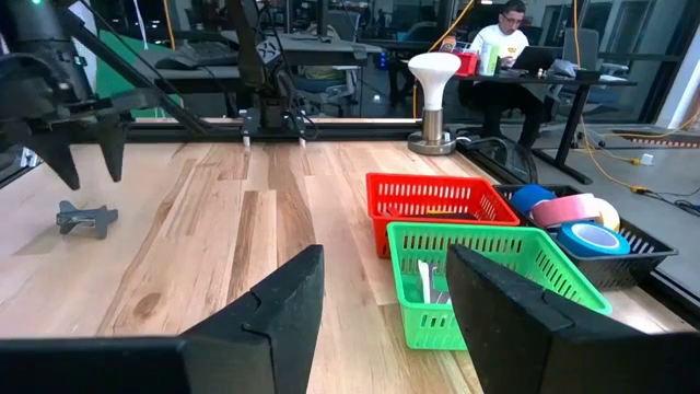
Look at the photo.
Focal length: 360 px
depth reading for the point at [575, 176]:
302.3 centimeters
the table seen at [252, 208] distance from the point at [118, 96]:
19.4 centimeters
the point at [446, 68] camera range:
64.6 centimeters
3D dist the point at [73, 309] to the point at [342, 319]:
22.8 centimeters
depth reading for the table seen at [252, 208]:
47.0 centimeters
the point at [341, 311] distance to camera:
31.4 centimeters
